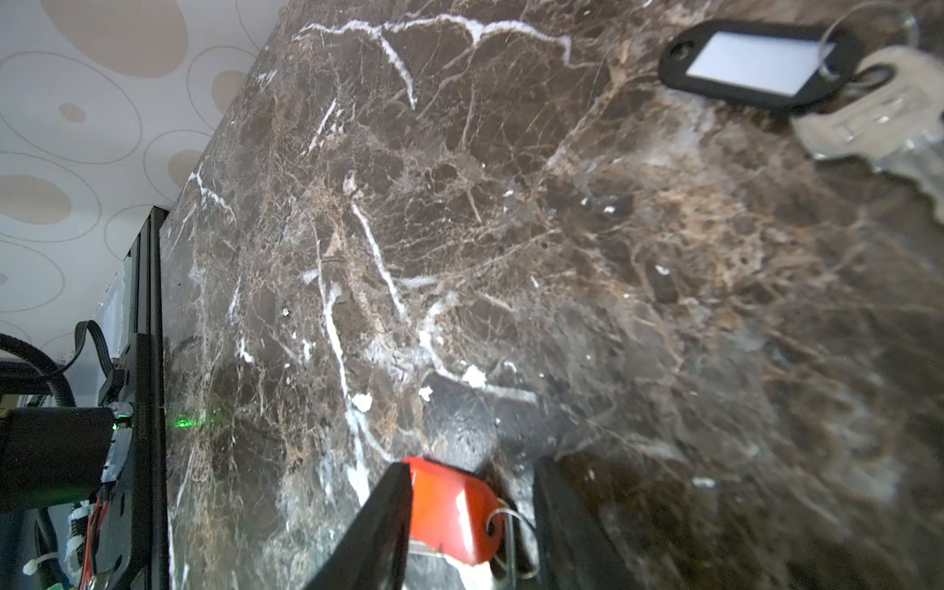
> If I exchange the positions of the red key @ (449, 510) and the black key @ (756, 62), which way does the red key @ (449, 510) travel in this photo, left or right?
Right
> Which side of the black key @ (756, 62), left or right in the camera view, faces away from the red key @ (449, 510)?
Right
> Ranked by vertical place in the image, with rank 1 nearest the top edge, which of the red key @ (449, 510) or the black key @ (756, 62) has the higher-numbered rank?
The red key
